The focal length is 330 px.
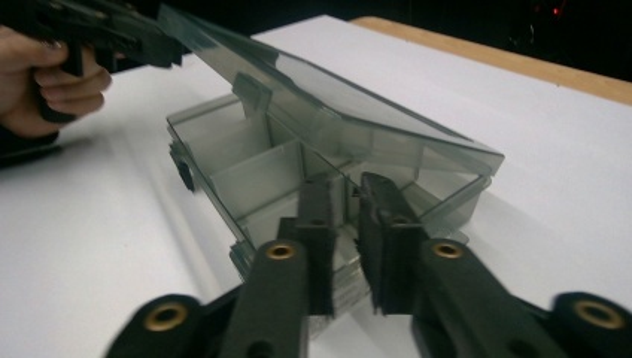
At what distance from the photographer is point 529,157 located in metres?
0.244

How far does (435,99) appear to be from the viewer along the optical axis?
322 millimetres

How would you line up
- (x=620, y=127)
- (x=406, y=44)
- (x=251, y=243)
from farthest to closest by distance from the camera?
(x=406, y=44), (x=620, y=127), (x=251, y=243)

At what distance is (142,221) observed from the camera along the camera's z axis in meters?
0.228

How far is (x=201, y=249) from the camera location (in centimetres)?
20.4

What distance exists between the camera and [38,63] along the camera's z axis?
0.233 m

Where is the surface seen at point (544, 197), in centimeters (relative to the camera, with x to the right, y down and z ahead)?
(15.2, 1.2, 21.3)

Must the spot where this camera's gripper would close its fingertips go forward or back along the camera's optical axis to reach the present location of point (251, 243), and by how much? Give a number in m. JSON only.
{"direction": "forward", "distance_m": 0.036}

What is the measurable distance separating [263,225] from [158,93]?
269mm

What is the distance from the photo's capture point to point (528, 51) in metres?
1.537

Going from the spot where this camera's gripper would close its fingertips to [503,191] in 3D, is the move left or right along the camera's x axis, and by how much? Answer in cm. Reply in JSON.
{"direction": "right", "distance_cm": 11.9}

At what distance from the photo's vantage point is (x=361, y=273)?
0.461 ft

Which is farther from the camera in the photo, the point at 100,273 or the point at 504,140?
the point at 504,140

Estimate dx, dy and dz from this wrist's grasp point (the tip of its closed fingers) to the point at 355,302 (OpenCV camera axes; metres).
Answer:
(0.011, 0.056, 0.051)

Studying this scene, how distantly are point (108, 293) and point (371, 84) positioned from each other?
0.305 meters

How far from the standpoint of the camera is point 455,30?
4.372ft

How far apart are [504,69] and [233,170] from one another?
14.53 inches

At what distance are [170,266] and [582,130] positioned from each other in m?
0.325

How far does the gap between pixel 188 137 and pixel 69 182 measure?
4.29 inches

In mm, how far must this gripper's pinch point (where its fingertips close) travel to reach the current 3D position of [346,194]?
77

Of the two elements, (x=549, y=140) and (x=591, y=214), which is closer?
(x=591, y=214)

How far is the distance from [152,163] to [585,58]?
1.767 metres

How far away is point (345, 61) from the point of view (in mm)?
417

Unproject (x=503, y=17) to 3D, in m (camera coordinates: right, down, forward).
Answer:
(0.727, -0.626, 1.245)

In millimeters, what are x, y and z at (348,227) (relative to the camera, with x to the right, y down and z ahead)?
(21, 31, 204)

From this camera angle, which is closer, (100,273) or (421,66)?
(100,273)

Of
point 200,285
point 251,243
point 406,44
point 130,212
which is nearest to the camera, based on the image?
point 251,243
